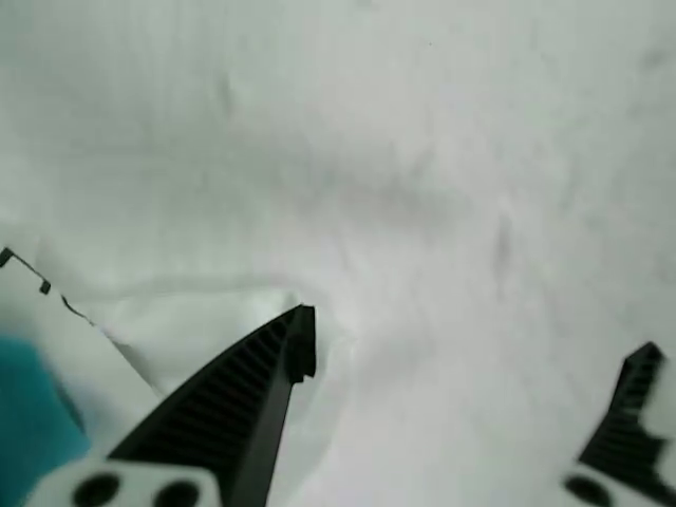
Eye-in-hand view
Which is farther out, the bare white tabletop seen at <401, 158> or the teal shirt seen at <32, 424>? bare white tabletop
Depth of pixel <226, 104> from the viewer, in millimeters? 149
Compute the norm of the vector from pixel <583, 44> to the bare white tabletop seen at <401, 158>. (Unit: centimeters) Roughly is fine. 6
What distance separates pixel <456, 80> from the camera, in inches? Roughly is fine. 6
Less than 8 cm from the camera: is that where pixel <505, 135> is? No.
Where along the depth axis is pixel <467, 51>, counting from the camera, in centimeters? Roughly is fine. 14
